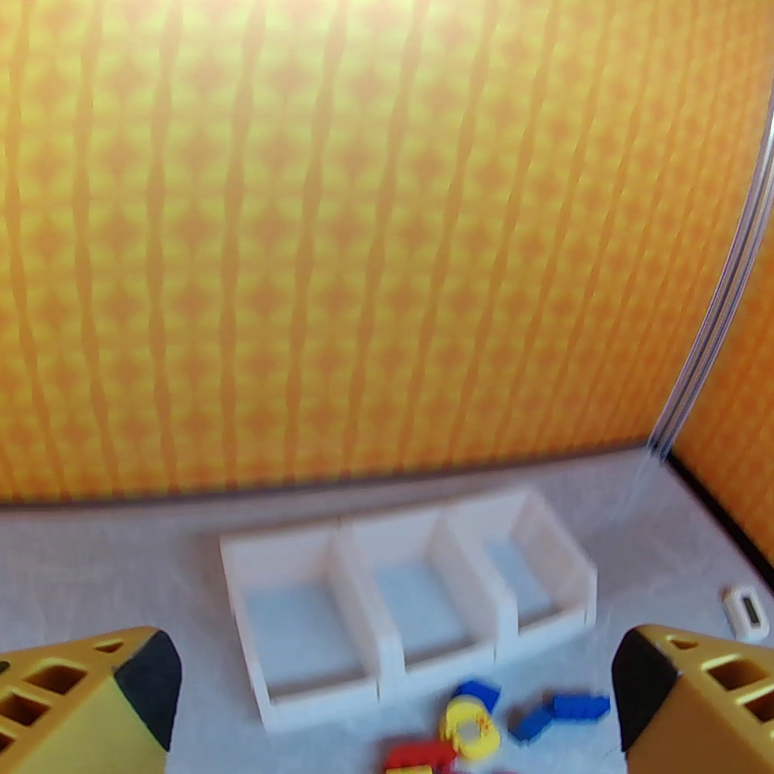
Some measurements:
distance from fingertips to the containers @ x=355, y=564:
388 mm.
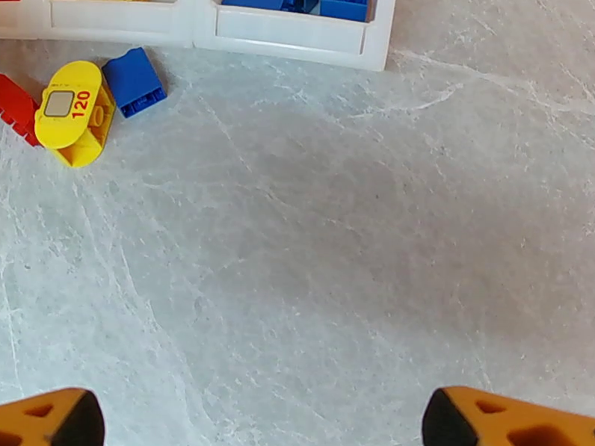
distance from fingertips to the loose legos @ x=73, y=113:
245 mm.
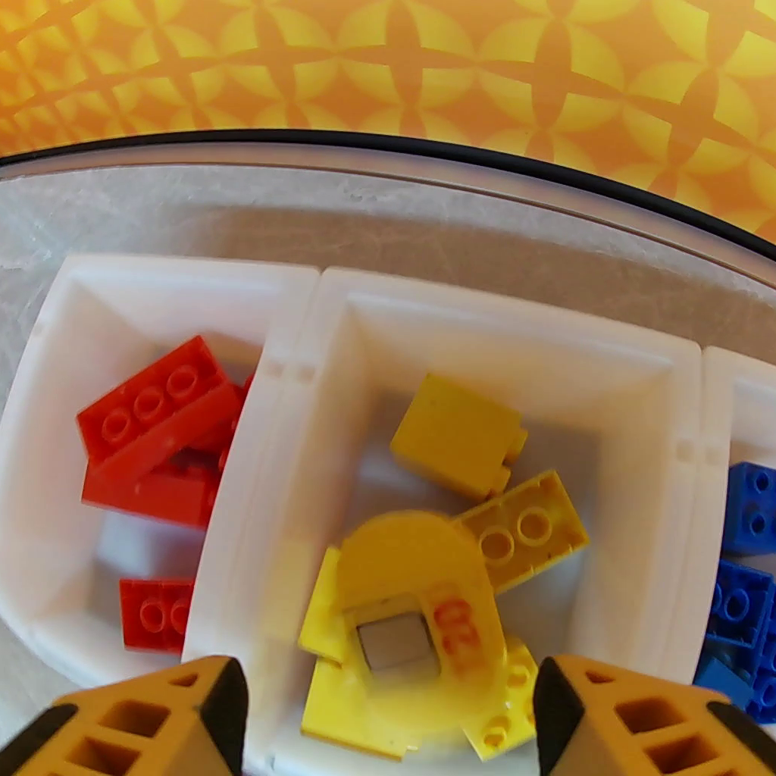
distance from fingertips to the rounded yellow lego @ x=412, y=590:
45 mm.
